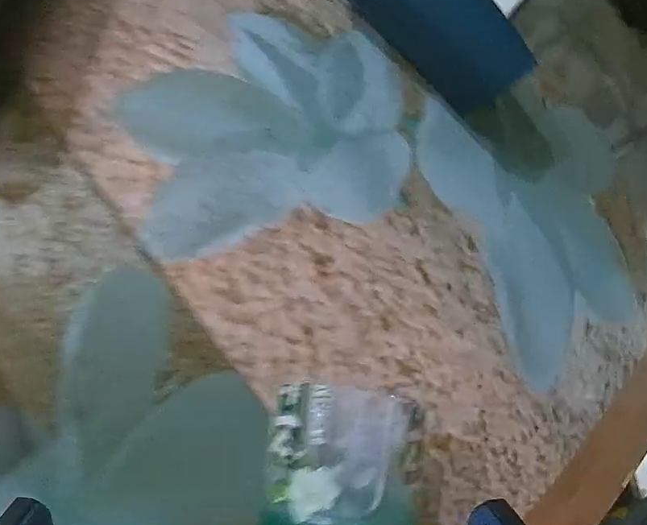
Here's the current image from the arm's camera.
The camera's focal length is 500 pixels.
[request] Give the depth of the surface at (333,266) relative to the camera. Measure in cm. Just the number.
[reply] 24.4
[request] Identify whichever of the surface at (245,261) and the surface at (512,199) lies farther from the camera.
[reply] surface at (512,199)
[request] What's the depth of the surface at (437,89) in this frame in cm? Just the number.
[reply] 29.5
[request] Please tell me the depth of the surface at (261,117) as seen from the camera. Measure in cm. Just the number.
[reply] 25.7
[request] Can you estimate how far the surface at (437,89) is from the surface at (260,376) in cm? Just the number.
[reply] 20.6
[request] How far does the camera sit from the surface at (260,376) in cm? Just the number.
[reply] 21.9
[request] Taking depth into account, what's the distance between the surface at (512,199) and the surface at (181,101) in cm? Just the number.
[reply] 19.9
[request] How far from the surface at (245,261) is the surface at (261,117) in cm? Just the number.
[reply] 8.2
